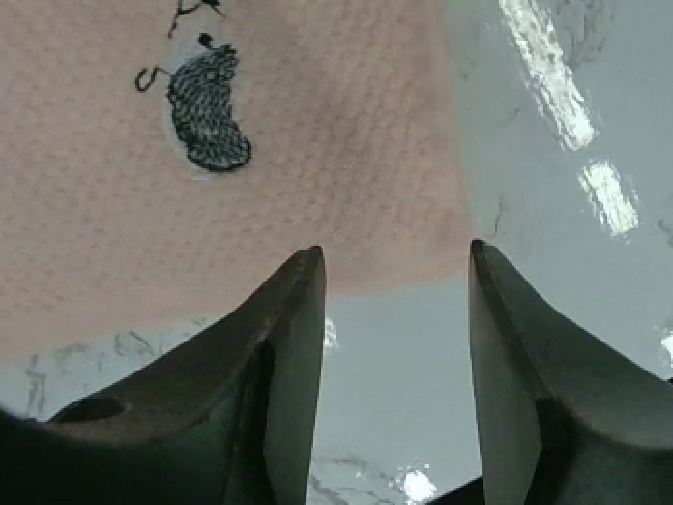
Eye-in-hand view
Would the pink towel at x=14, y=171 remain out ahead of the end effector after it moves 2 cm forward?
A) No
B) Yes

B

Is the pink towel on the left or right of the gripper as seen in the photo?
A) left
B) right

A

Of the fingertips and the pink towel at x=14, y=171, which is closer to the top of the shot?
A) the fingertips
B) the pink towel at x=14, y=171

B

